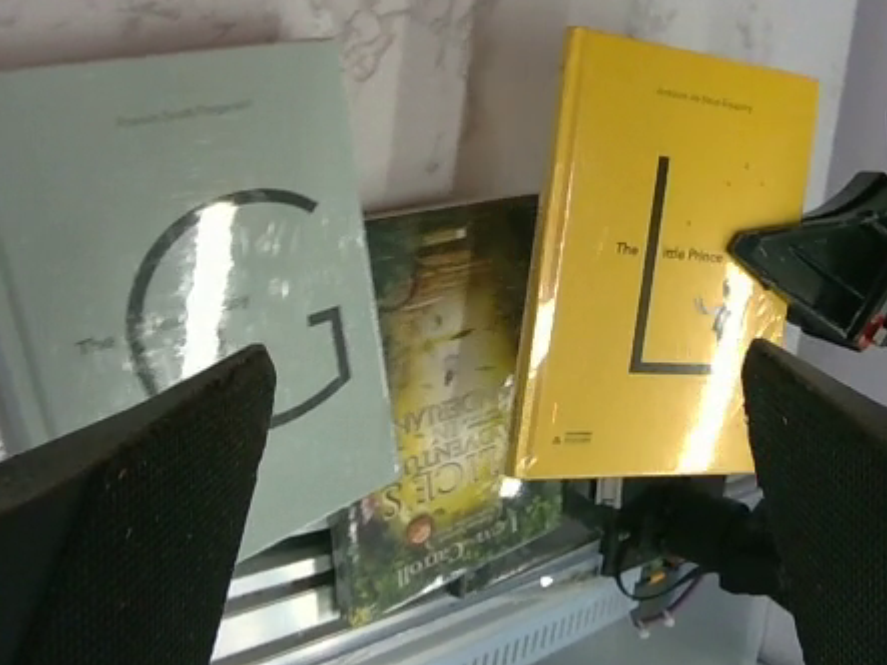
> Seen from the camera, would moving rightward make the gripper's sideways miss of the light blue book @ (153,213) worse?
yes
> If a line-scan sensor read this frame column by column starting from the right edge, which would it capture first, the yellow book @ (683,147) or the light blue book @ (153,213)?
the yellow book
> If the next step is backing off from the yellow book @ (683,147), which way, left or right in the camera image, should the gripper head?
left
